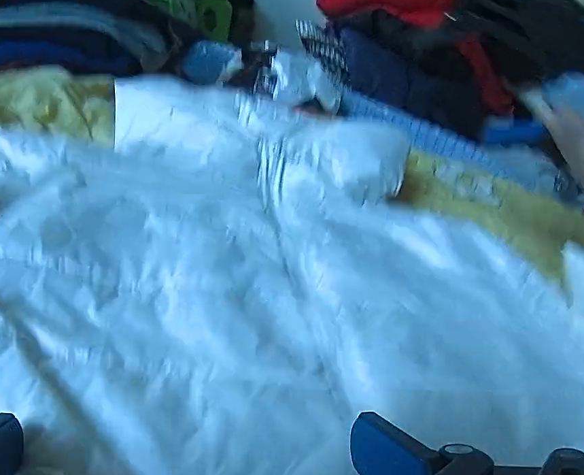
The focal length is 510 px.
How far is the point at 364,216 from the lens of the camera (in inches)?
14.15

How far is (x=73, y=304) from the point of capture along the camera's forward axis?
0.646 ft

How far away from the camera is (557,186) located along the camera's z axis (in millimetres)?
1560

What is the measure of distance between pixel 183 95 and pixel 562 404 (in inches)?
13.46

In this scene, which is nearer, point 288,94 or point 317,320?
point 317,320

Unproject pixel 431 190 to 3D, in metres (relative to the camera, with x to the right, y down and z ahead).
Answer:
(0.150, -0.051, 0.528)

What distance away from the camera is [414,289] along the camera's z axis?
307mm

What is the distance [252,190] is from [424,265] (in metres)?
0.126

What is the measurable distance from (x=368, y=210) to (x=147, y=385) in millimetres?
232

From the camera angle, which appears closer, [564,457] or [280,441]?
[564,457]

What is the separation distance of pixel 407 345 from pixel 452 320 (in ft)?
0.167

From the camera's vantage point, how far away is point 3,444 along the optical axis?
0.106 meters

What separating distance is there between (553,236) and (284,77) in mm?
433

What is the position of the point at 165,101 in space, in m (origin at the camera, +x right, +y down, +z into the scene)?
(-0.093, -0.106, 0.372)

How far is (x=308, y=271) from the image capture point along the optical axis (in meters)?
0.287

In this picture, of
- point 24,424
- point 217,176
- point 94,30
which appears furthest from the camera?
point 94,30

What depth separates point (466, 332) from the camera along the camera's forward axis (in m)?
0.287

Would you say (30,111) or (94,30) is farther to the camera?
(94,30)

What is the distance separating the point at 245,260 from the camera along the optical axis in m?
0.272

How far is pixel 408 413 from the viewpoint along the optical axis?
21.4 centimetres

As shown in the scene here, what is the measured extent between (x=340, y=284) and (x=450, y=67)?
1353mm

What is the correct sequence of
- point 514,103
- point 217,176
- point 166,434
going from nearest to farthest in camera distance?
point 166,434, point 217,176, point 514,103

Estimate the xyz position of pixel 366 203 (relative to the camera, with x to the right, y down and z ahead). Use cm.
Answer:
(5.7, -2.6, 38.0)
